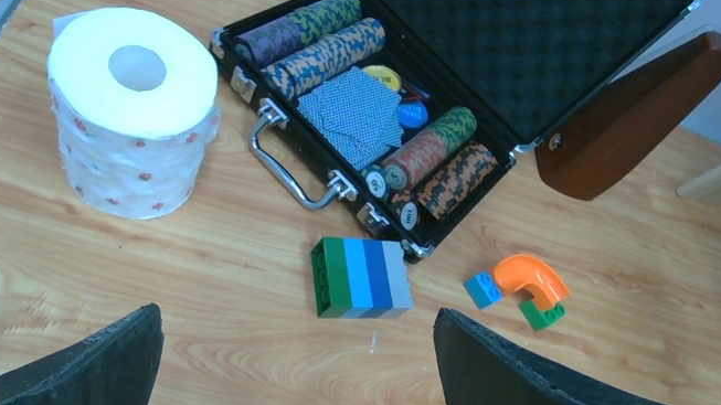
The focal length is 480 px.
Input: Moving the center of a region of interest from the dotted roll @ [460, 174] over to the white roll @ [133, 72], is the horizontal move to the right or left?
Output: left
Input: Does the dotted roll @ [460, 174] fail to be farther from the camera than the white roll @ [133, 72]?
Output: no
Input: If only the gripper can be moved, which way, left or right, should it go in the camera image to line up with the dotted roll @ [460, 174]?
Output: right
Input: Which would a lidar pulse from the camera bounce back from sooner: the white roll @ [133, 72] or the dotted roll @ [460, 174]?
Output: the white roll
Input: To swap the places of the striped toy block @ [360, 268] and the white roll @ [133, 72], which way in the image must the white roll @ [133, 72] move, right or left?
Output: right
